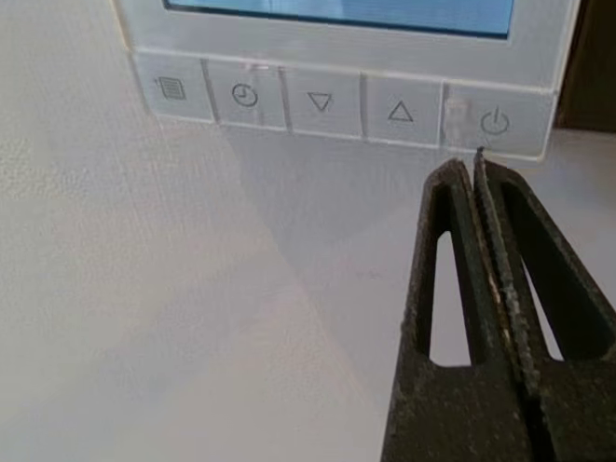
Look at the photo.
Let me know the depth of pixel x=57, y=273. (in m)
Roughly 0.233 m.
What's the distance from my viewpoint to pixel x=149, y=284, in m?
Estimated at 0.225 m.
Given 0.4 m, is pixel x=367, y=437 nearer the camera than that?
Yes.
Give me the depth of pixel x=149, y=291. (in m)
0.227 m.
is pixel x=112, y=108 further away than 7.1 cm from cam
Yes.
